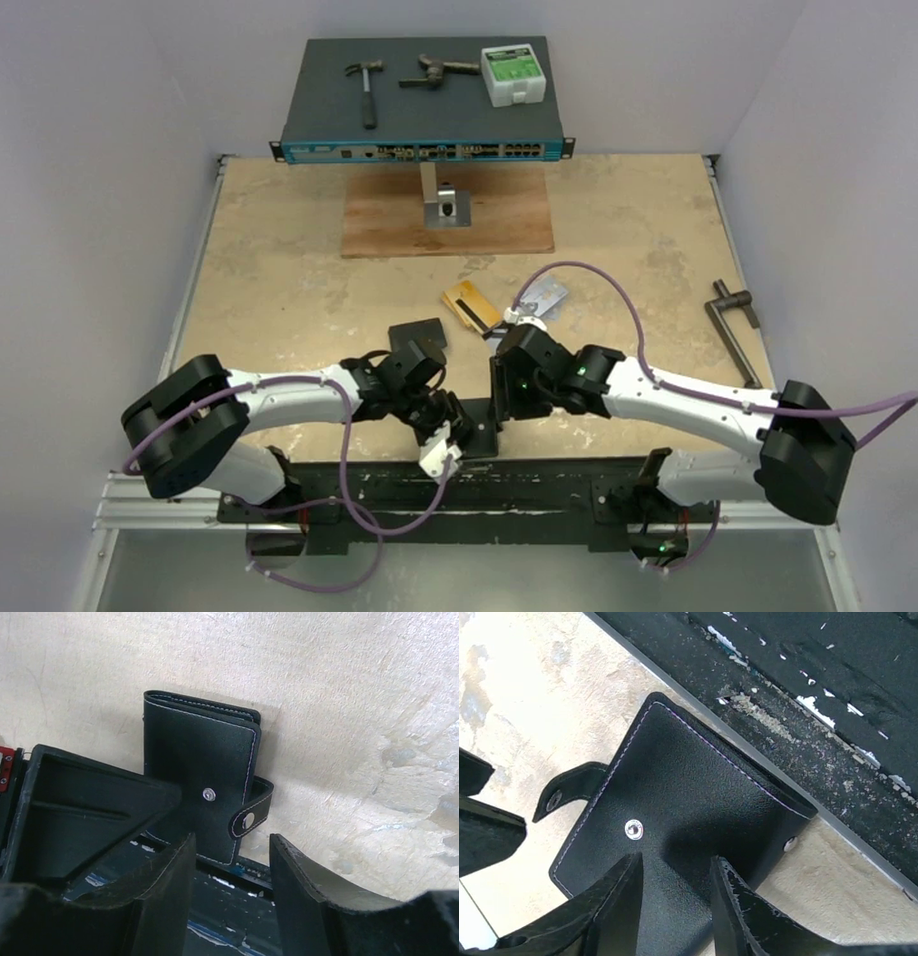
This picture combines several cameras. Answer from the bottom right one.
Which is closer to the gripper's jaws: the card holder at pixel (686,798), or the black rail at pixel (895,717)? card holder
